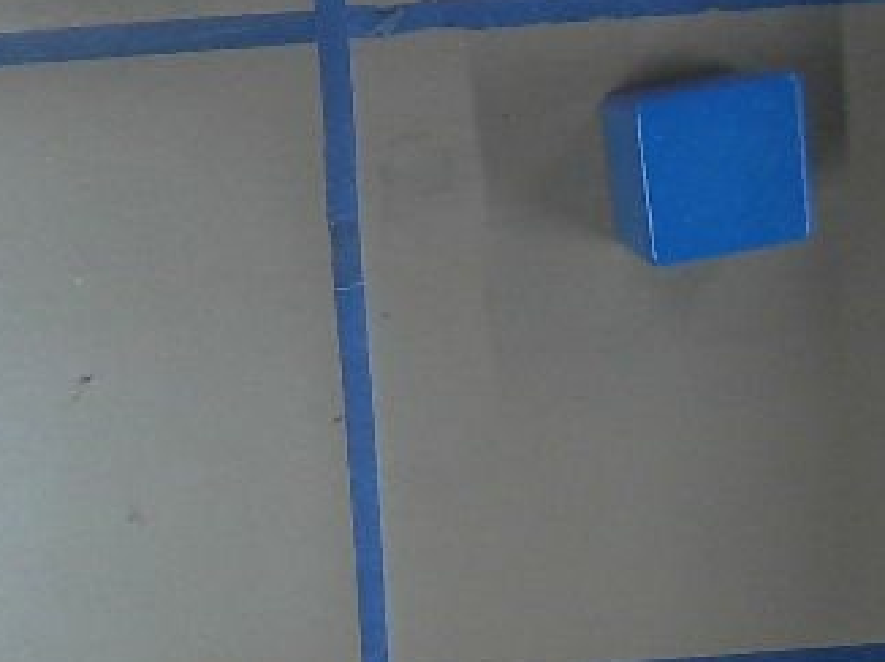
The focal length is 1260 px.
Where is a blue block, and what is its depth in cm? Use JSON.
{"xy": [707, 156], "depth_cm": 36.7}
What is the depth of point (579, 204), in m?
0.420
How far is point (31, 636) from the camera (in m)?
0.463
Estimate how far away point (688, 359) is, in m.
0.438
